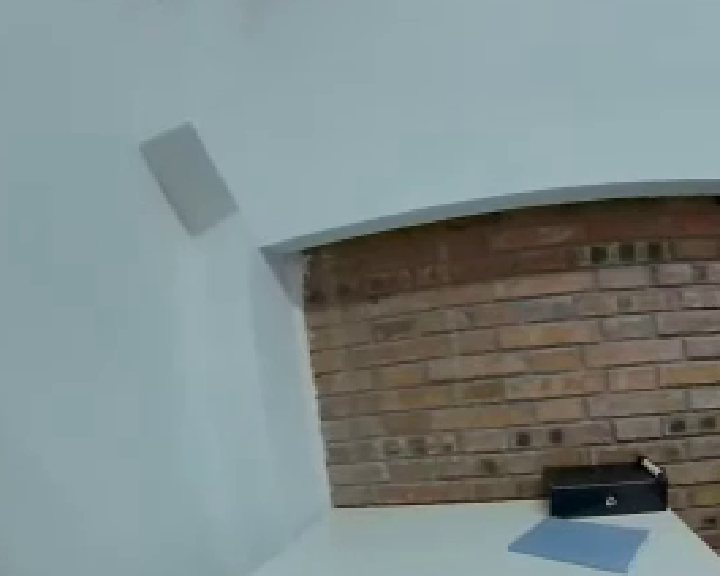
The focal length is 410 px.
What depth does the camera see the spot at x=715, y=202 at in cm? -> About 79.6 centimeters.
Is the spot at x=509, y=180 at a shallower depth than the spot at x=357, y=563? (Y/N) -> N
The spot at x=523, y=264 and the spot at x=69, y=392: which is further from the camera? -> I think the spot at x=523, y=264.
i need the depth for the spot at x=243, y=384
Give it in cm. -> The camera is 88.6 centimeters from the spot at x=243, y=384.
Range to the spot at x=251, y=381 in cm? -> 88.1 centimeters from the camera.
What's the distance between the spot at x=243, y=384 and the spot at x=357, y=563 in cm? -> Around 45.6 centimeters, point to point.
